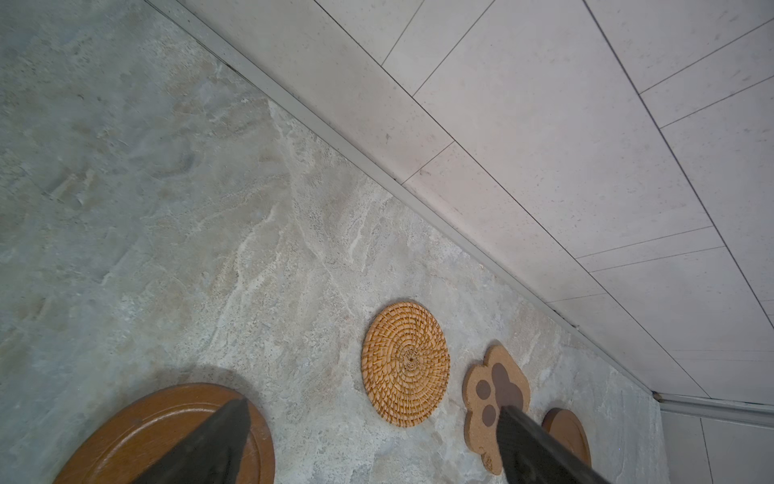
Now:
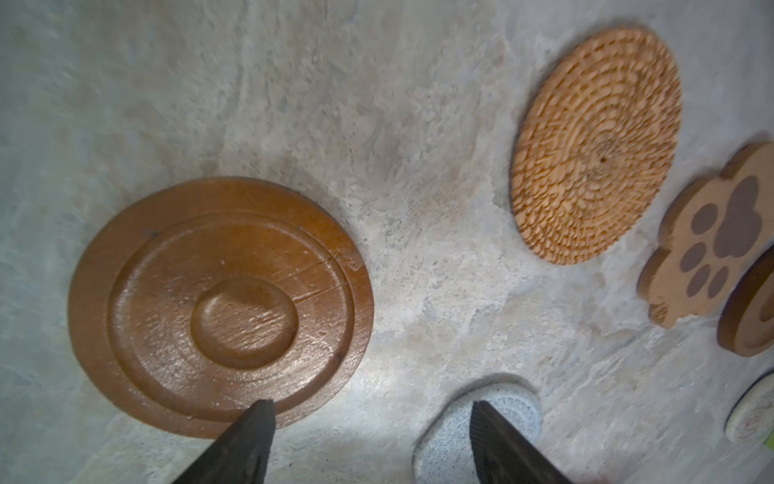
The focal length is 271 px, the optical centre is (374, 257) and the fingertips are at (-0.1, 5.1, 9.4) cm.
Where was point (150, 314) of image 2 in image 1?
out of view
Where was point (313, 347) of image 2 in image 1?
out of view
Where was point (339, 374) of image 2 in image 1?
out of view
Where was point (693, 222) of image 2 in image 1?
[477, 391]
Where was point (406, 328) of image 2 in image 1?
out of view
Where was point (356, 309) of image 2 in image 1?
[261, 471]
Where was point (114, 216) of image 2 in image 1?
[113, 413]
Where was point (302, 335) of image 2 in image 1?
out of view
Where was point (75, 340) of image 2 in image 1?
out of view
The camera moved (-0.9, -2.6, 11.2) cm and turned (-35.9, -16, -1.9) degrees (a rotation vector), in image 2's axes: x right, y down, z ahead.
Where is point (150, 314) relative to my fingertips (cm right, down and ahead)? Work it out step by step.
Same point in image 1: out of view, so can't triangulate
Estimated depth ~ 10.3 cm
Right of the camera ~ -8.5 cm
Down from the camera ~ 2.0 cm
From the fingertips = (right, down, depth) - fingertips = (-8.5, 2.0, 10.3) - (-0.1, 5.1, 9.4) = (-8.4, -3.1, 0.9) cm
Between the fingers? no
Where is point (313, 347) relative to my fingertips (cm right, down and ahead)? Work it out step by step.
Same point in image 1: out of view, so can't triangulate
Estimated depth ~ 12.7 cm
Right of the camera ~ -2.9 cm
Down from the camera ~ 3.9 cm
From the fingertips = (right, down, depth) - fingertips = (-2.9, 3.9, 12.7) - (-0.1, 5.1, 9.4) = (-2.8, -1.2, 3.3) cm
Between the fingers? no
